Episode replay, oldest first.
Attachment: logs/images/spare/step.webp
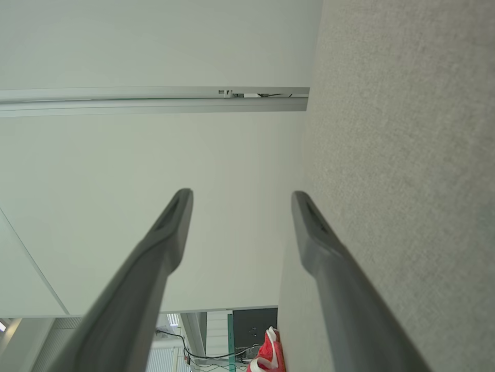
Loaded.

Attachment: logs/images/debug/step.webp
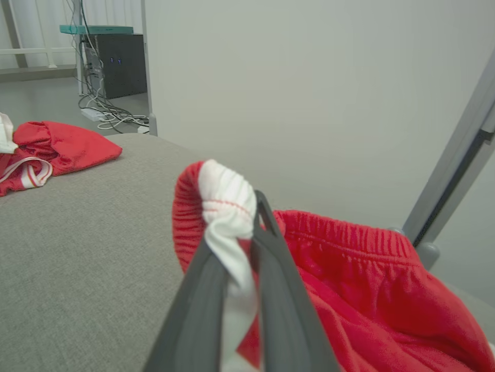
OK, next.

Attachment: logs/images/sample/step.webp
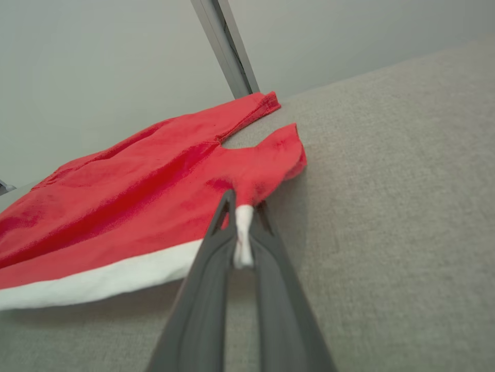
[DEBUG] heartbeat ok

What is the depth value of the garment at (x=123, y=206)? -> 211 mm
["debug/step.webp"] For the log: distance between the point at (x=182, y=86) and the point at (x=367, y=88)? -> 616 mm
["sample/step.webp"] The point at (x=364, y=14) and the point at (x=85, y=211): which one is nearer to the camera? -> the point at (x=85, y=211)
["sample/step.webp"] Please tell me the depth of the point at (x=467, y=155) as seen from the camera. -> 152 mm
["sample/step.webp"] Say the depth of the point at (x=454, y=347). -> 95 mm
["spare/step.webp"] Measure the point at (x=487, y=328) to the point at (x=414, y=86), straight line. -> 136 mm
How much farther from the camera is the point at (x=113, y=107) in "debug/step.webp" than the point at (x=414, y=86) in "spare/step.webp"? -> 1575 mm
